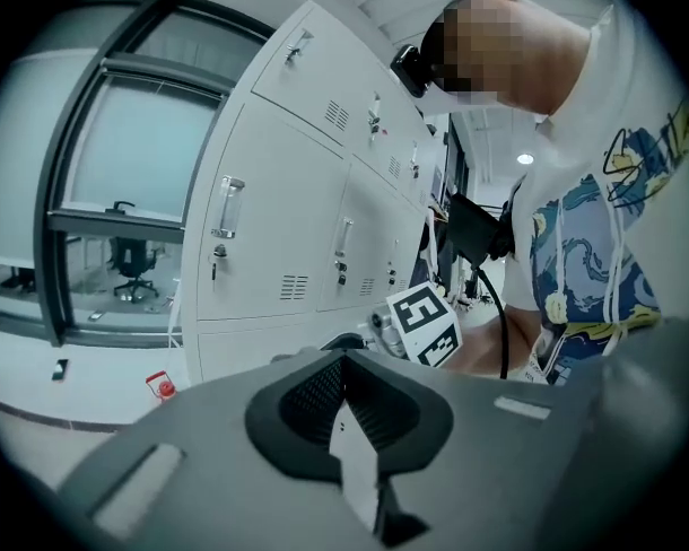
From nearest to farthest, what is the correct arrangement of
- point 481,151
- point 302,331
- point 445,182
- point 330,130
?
point 330,130 < point 302,331 < point 445,182 < point 481,151

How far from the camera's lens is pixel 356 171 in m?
0.422

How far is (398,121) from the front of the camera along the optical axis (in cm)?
47.7

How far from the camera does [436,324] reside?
0.157 meters

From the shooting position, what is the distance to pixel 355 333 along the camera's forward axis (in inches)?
8.98

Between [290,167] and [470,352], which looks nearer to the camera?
[470,352]

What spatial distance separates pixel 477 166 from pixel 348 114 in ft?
18.829

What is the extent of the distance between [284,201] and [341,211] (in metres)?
0.160

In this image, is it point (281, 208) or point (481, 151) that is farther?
point (481, 151)

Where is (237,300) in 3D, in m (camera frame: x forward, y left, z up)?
(0.312, 0.216, -0.053)

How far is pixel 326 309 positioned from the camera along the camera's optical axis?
49.4 cm

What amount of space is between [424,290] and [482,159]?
582.9 cm

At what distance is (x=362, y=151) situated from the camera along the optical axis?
41.4 centimetres

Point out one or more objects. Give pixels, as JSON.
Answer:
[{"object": "large window", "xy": [120, 175]}]

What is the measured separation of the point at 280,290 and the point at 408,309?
28.5 centimetres

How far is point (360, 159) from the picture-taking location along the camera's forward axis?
420 mm

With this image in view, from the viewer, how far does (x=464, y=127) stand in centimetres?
254.3

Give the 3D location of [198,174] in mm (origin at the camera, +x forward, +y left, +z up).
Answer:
(201, 240, 163)
